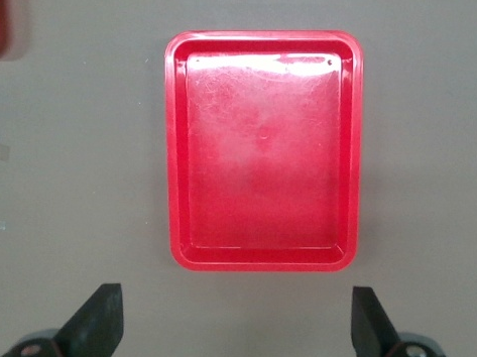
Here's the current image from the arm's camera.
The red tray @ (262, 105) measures 26 centimeters across.
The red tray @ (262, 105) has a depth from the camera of 55 centimeters.
